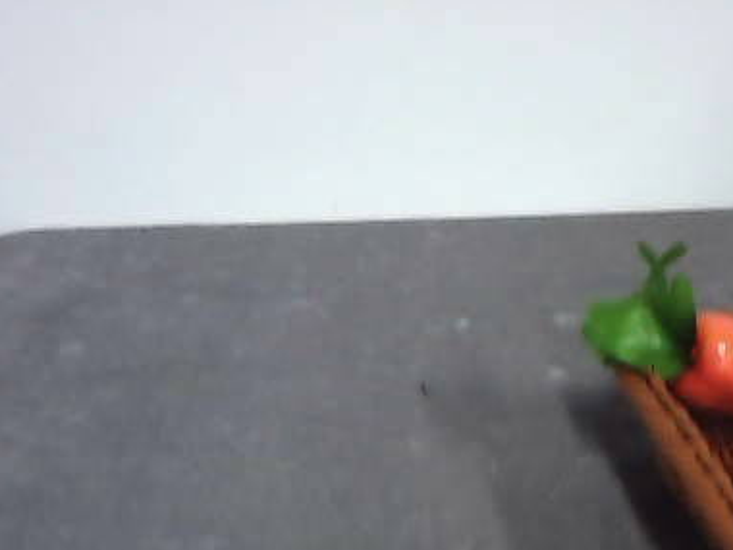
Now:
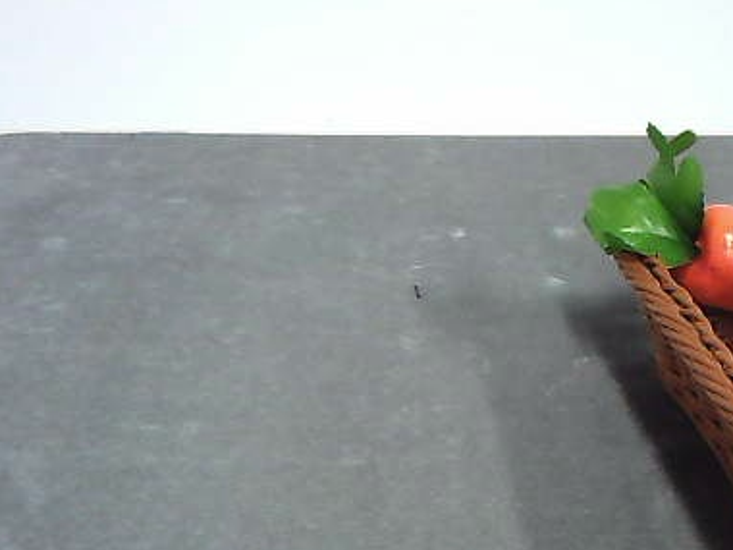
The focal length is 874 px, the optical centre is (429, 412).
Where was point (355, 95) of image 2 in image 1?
[359, 184]
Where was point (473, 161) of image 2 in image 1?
[475, 244]
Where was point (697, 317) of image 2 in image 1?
[693, 436]
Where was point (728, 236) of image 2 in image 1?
[721, 346]
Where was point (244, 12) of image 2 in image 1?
[250, 111]
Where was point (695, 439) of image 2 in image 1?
[698, 541]
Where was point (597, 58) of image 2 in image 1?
[591, 141]
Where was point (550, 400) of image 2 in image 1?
[556, 503]
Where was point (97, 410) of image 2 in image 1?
[118, 527]
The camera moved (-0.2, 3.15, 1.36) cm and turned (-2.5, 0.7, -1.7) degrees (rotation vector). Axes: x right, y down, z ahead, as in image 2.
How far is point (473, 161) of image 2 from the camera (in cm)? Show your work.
Match in image 1: (475, 244)
Lens distortion: small
Corrected for the turn = (475, 244) rotated by (2.5, -0.7, 1.7) degrees = (470, 206)
Disparity in y = 206 − 161 = 45 px
Pixels from centre = 206 − 412 = -206 px
Depth = (focal length × move down − pixels from centre × move ahead) ÷ disparity = (874 × 3.15 − (-206) × 1.36) ÷ 45 = (2753.1 − (-280.16)) ÷ 45 = 3033.26 ÷ 45 = 67.4 cm
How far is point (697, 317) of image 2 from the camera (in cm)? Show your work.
Match in image 1: (693, 436)
Lens distortion: small
Corrected for the turn = (693, 436) rotated by (2.5, -0.7, 1.7) degrees = (681, 405)
Disparity in y = 405 − 317 = 88 px
Pixels from centre = 405 − 412 = -7 px
Depth = (focal length × move down − pixels from centre × move ahead) ÷ disparity = (874 × 3.15 − (-7) × 1.36) ÷ 88 = (2753.1 − (-9.52)) ÷ 88 = 2762.62 ÷ 88 = 31.4 cm
